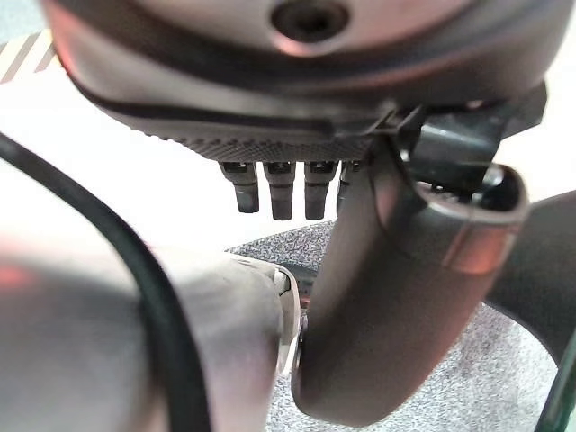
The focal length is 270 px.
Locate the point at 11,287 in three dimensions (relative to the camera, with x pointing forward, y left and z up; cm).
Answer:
(5.1, 5.5, -1.1)

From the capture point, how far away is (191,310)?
73 millimetres

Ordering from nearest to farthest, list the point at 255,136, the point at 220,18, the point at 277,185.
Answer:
the point at 220,18 → the point at 255,136 → the point at 277,185

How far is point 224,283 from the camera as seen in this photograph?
0.338ft

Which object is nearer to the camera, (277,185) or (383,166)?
(383,166)

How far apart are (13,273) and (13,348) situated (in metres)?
0.016

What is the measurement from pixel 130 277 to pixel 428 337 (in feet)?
0.267

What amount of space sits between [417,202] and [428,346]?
4.8cm

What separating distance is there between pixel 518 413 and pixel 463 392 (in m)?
0.133

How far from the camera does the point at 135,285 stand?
0.061 meters

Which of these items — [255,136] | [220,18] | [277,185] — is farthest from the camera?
[277,185]

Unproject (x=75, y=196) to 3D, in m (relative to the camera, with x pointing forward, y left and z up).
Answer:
(0.066, 0.055, 0.008)

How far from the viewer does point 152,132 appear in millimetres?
69

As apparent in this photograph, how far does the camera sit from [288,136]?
64mm

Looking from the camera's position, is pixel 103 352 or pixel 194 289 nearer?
pixel 103 352

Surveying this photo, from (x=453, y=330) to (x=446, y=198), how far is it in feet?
0.141

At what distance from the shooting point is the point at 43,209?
0.078 m

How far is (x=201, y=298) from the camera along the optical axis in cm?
8.2

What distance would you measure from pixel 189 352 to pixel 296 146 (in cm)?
5.7

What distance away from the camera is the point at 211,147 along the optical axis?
77 mm

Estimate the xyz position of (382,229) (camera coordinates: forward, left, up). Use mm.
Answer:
(70, -21, 0)

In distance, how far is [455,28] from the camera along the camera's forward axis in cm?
4.5

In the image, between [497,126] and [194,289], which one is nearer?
[497,126]
